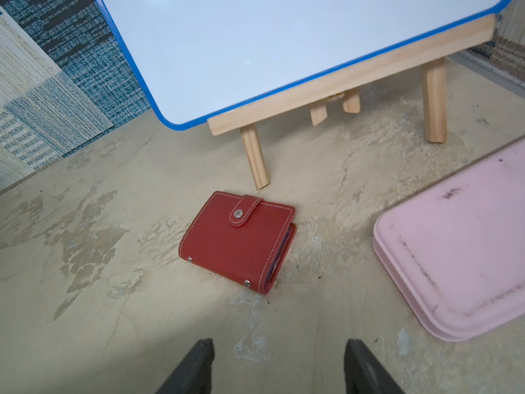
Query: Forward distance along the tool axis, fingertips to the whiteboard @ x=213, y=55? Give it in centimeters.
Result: 17.8
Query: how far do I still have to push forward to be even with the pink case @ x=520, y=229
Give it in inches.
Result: 2.9
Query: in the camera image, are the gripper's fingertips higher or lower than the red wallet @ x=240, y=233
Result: lower
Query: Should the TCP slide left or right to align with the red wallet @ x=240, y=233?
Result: left
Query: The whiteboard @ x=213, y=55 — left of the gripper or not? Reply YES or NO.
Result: YES
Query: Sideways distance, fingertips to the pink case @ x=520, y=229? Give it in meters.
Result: right: 0.152
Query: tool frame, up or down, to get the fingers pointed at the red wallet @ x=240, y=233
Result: down
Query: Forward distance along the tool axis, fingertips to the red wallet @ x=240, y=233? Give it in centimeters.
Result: 14.2
